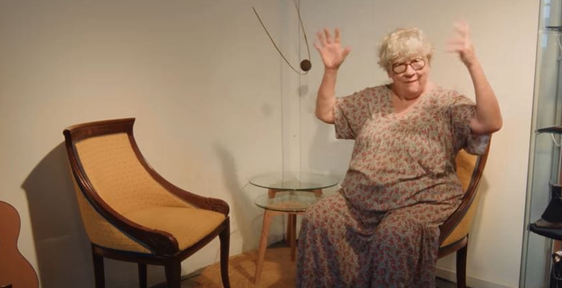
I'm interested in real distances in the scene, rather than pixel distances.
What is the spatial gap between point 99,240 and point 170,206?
45 cm

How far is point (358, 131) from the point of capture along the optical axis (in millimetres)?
2553

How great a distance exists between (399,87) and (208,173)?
1.30m

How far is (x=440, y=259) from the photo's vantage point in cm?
299

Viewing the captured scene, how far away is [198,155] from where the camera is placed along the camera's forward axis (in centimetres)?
312

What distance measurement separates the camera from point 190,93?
10.0 ft

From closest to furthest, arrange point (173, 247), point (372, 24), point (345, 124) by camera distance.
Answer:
1. point (173, 247)
2. point (345, 124)
3. point (372, 24)

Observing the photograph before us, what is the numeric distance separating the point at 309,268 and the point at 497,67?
4.43ft

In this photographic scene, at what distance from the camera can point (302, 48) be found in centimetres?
356

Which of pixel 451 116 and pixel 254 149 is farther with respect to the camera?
pixel 254 149

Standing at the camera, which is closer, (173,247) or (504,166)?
(173,247)

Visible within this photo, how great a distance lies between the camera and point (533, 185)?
7.31 feet

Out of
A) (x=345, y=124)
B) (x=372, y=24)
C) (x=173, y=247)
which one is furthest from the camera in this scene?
(x=372, y=24)

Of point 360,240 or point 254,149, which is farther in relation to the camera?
point 254,149

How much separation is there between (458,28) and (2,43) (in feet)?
6.17

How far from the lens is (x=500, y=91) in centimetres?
263

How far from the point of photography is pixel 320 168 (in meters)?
3.55

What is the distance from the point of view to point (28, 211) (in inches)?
97.3

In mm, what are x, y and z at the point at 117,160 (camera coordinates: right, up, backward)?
(-777, -81, -2594)

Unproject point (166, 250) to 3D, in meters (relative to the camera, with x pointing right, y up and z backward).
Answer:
(-0.46, -0.43, -2.17)

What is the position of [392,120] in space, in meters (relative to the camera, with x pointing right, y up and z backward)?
(0.50, 0.11, -2.40)

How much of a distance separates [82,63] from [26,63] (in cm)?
26

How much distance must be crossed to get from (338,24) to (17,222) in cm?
210
